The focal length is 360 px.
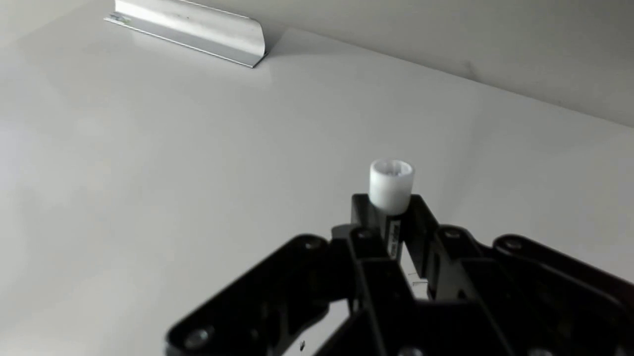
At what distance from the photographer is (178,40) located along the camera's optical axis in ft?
1.796

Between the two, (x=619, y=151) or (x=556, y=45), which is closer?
(x=619, y=151)

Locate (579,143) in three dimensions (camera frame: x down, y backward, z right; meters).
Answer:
(-0.039, -0.393, 0.281)

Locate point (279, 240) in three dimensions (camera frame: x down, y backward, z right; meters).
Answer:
(0.056, -0.335, -0.037)

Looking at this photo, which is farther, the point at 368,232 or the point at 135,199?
the point at 135,199

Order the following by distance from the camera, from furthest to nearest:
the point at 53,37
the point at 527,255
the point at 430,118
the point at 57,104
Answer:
1. the point at 53,37
2. the point at 57,104
3. the point at 430,118
4. the point at 527,255

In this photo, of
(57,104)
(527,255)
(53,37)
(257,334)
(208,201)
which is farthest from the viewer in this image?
(53,37)

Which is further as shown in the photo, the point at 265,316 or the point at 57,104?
the point at 57,104

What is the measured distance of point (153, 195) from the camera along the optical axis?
1.218 feet

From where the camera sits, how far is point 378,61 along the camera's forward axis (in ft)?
1.650

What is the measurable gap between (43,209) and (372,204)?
14.47 inches

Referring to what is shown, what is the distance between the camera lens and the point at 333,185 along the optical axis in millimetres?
371

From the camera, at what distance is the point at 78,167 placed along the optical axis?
0.399m

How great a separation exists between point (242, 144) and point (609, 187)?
14.87 inches

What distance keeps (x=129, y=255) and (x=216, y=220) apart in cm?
8.2

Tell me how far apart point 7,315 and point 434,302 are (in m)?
0.361

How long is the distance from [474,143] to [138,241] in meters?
0.358

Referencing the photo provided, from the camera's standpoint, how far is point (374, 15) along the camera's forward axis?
57.8 cm

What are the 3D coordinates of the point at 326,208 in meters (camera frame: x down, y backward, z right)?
(0.028, -0.355, 0.007)

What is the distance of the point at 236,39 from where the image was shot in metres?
0.517

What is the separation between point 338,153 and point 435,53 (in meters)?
0.267

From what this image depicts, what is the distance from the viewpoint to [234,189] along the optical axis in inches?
14.66

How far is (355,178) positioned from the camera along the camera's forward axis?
0.376 m
